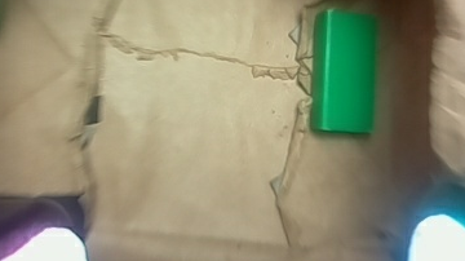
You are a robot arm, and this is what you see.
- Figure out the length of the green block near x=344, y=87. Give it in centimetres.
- 6.1 centimeters
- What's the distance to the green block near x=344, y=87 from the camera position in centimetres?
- 21.5 centimeters
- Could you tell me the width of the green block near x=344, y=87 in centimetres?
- 3.2 centimeters
